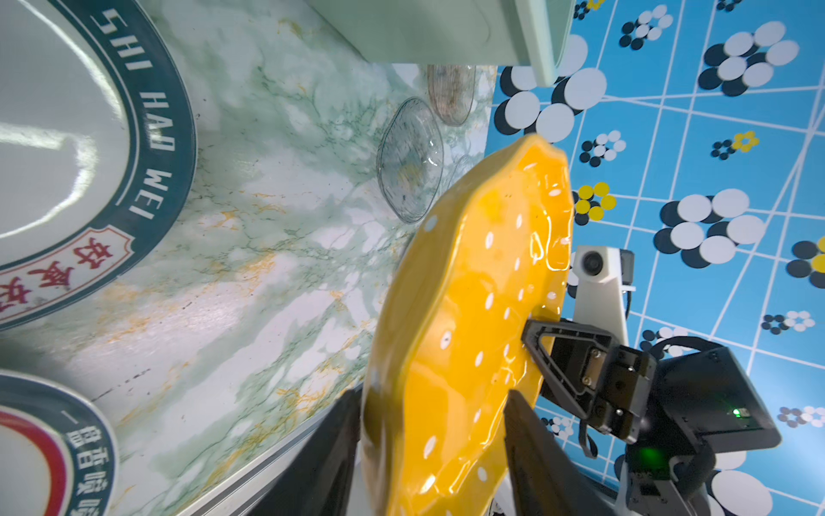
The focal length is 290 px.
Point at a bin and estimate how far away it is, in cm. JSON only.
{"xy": [446, 31], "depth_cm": 22.5}
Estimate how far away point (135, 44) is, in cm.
15.5
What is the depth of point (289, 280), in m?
0.278
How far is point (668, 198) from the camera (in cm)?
55.4
